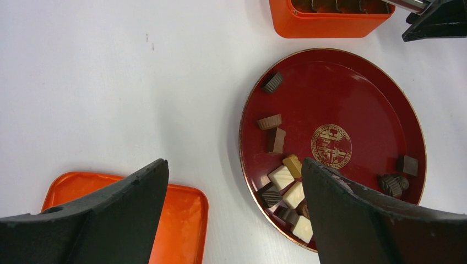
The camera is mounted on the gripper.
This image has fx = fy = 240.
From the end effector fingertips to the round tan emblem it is 10.2 inches.
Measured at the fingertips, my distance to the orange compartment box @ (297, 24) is 11.2 inches.
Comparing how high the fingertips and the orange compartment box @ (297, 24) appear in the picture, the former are lower.
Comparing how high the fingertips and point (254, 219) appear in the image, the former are higher.
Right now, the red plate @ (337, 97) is 11.5 inches from the gripper tips.
